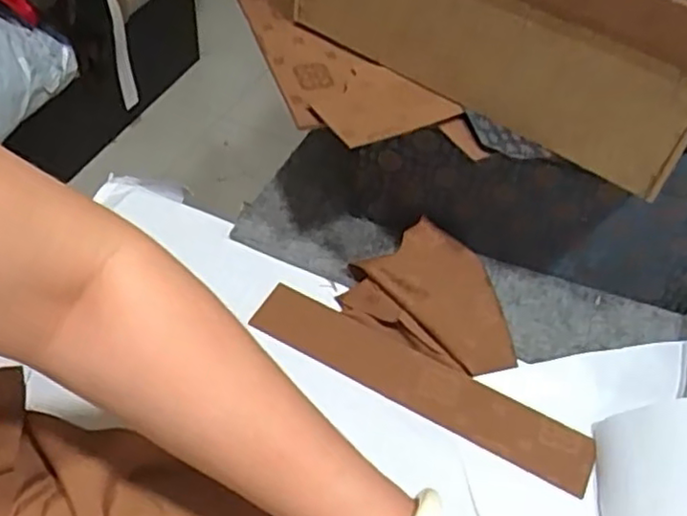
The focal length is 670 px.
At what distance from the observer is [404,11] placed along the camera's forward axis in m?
0.566

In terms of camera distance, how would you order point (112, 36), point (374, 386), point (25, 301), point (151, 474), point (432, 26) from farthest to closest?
point (112, 36)
point (374, 386)
point (432, 26)
point (151, 474)
point (25, 301)

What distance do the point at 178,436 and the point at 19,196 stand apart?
140mm

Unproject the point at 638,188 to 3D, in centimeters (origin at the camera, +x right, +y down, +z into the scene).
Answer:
(22.7, -5.4, 51.2)

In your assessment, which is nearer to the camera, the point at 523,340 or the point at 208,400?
the point at 208,400

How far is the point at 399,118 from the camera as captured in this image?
1.808ft

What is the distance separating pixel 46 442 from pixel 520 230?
0.476 m

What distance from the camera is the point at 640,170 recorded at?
50.3 centimetres

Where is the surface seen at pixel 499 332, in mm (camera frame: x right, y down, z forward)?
(150, 71, 641)

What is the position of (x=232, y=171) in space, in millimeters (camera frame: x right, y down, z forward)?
(-333, -258, 1992)

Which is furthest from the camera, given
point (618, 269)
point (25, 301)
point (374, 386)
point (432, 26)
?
point (618, 269)

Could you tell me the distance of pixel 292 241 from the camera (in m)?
0.708

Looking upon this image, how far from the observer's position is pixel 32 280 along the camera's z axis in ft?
0.954

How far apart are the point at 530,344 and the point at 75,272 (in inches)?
17.96

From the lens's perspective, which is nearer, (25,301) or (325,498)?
(25,301)

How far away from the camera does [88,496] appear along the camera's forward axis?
0.427 meters

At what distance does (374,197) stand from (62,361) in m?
0.450

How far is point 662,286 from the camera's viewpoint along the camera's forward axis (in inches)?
26.36

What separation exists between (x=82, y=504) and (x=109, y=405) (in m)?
0.127

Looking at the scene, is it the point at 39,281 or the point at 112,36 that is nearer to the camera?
the point at 39,281

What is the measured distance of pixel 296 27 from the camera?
2.080 feet

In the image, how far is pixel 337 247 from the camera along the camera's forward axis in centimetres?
70.4

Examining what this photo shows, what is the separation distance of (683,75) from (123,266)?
374 mm
